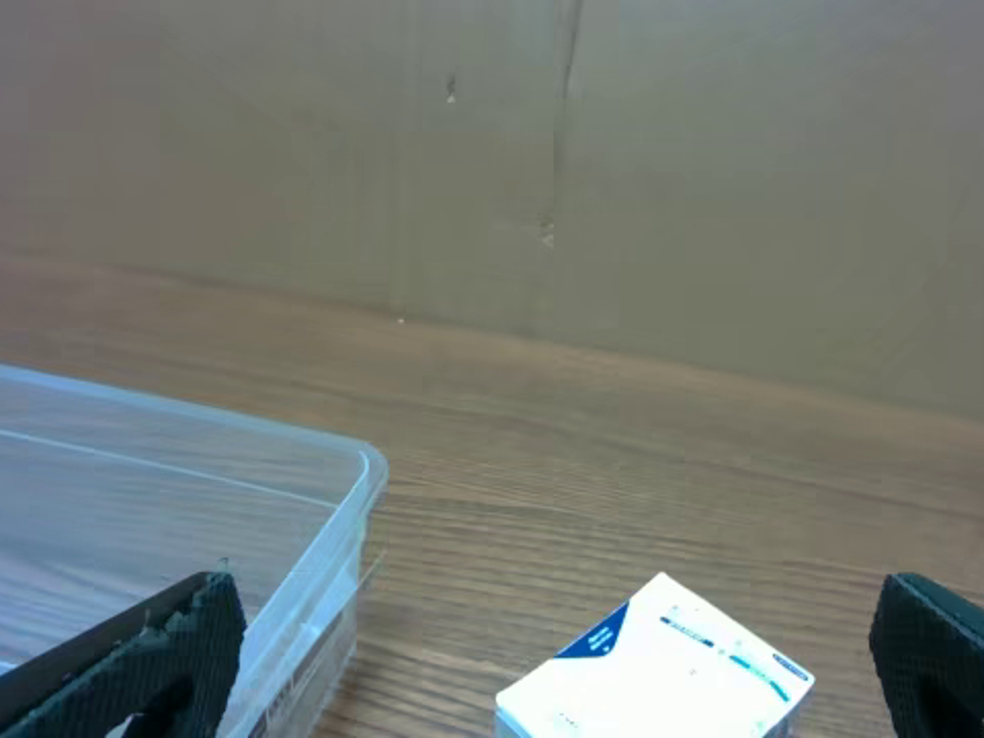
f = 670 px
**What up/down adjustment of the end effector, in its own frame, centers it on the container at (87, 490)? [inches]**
4.7 inches down

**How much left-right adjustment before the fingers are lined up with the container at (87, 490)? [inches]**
8.9 inches to the left

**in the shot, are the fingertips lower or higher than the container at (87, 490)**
Lower

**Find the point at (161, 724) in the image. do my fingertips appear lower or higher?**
Higher

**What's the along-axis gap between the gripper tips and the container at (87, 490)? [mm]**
Approximately 195 millimetres

